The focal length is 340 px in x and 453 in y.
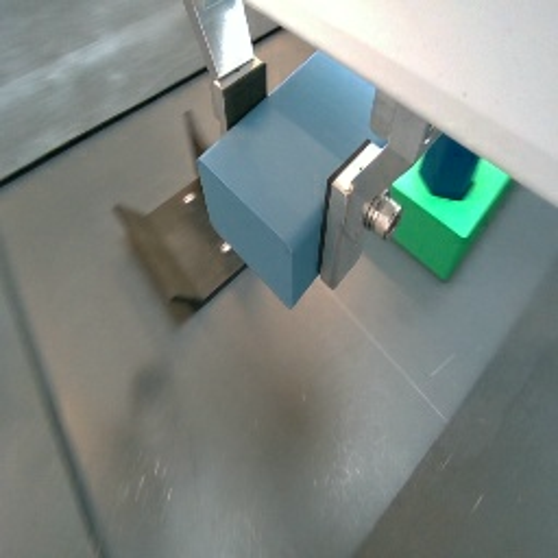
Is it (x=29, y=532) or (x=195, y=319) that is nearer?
(x=29, y=532)

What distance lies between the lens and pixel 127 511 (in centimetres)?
25.5

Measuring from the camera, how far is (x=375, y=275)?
34.7 centimetres

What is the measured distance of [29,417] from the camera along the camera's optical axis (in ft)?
0.890

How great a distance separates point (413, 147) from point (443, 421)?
0.240 metres

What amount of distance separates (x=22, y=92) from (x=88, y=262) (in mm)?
220

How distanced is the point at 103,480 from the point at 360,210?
0.262 metres

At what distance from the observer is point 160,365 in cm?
31.0

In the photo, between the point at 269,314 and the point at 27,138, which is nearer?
the point at 269,314

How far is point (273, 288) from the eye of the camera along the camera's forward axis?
0.135 metres

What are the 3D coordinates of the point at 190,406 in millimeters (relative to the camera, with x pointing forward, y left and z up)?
(291, 70, -82)

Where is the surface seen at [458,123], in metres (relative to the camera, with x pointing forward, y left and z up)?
(0.062, -0.034, 0.021)

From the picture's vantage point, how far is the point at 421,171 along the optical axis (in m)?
0.335

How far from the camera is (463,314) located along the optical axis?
321 millimetres

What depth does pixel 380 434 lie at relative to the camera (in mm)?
273

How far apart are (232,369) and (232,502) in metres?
0.083

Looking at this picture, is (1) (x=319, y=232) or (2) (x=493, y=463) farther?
(2) (x=493, y=463)

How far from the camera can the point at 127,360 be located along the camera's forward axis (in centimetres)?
31.3

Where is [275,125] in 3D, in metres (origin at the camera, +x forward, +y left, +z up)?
(0.131, -0.001, 0.045)

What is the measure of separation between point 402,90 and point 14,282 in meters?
0.423

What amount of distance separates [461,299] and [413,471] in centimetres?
14.1

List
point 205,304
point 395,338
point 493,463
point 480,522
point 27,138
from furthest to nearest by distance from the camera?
1. point 27,138
2. point 205,304
3. point 395,338
4. point 493,463
5. point 480,522

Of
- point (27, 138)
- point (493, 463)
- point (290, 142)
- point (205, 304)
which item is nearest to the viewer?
point (290, 142)
